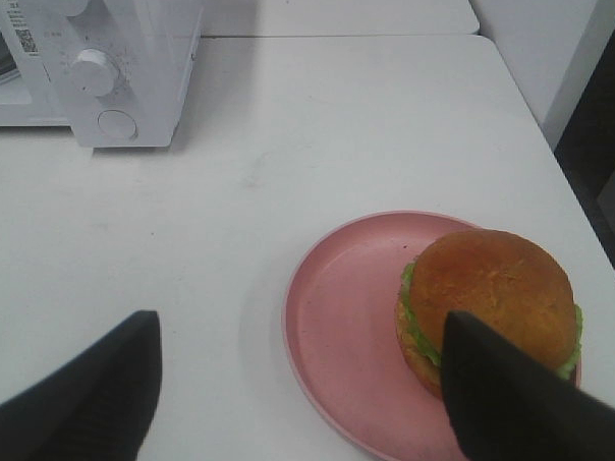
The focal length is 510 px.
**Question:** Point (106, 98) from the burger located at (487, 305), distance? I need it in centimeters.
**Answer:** 38 centimeters

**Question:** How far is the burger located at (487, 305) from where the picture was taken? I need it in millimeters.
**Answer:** 297 millimeters

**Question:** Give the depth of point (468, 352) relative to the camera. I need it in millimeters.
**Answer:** 106 millimeters

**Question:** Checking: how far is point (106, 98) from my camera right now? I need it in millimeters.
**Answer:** 470 millimeters

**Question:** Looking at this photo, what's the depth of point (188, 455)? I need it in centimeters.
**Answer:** 34 centimeters

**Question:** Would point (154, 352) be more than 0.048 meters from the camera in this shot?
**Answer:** yes

